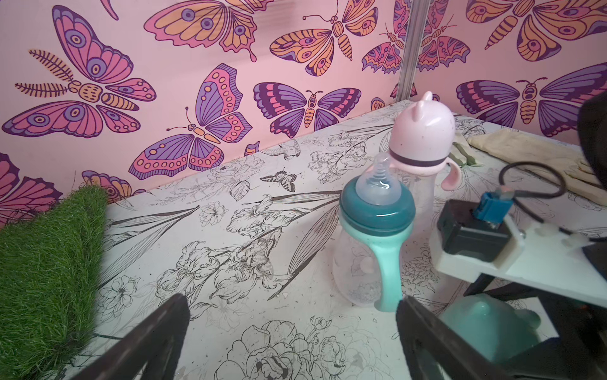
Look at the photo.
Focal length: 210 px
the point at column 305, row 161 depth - 52.9 centimeters.
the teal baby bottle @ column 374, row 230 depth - 18.2 centimeters.
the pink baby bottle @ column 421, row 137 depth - 24.0 centimeters.
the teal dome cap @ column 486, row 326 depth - 18.5 centimeters.
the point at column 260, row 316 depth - 26.5 centimeters.
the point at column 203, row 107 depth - 51.4 centimeters.
